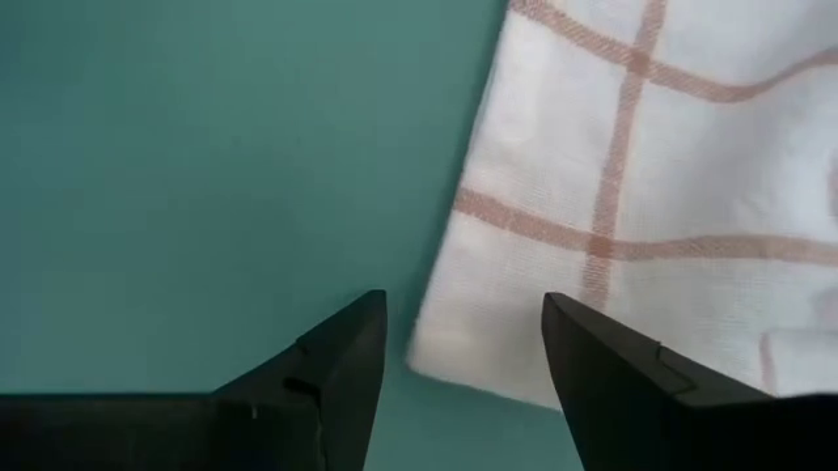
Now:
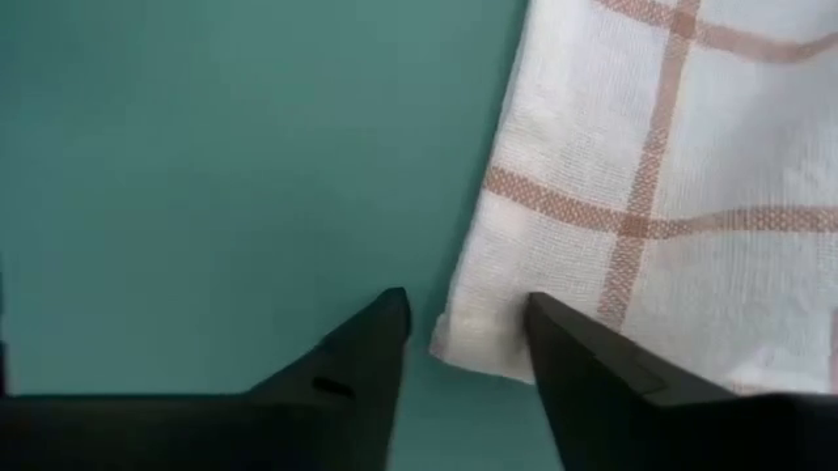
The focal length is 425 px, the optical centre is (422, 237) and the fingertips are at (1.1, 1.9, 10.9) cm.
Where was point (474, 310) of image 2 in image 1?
[447, 322]
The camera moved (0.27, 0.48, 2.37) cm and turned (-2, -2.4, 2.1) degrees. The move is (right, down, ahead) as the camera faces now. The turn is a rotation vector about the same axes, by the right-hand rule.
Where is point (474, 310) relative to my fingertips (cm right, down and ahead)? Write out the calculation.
Match in image 1: (447, 322)
Lens distortion: small
Corrected for the turn = (447, 322) rotated by (2, 2.4, -2.1) degrees = (468, 306)
Shift in x = 468 - 474 = -6 px, too small to triangulate
Estimated depth ~ 11.1 cm
Right of the camera = (x - centre x) * depth / focal length = (474 - 422) * 11.1 / 425 = 1.4 cm
Down from the camera = (y - centre y) * depth / focal length = (310 - 237) * 11.1 / 425 = 1.9 cm
From the fingertips = (right, down, depth) - fingertips = (1.4, 1.9, 11.1) - (1.1, 1.9, 10.9) = (0.3, 0.0, 0.2) cm
Would the fingertips close on that exact spot? yes
